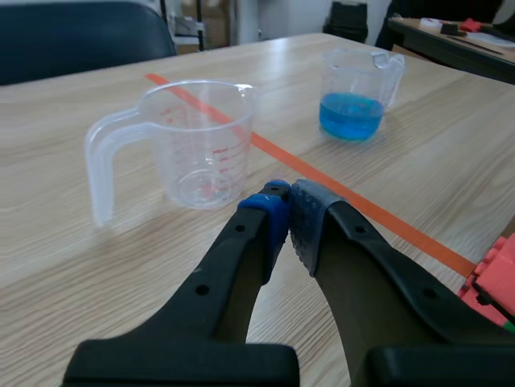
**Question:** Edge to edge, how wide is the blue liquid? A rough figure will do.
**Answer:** 7 cm

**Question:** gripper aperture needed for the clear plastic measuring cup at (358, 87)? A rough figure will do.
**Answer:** 9 cm

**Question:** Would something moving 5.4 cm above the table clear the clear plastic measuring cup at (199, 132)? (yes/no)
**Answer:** no

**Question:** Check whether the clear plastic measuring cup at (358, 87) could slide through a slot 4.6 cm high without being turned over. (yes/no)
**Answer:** no

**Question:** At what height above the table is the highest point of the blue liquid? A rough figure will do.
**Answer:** 5 cm

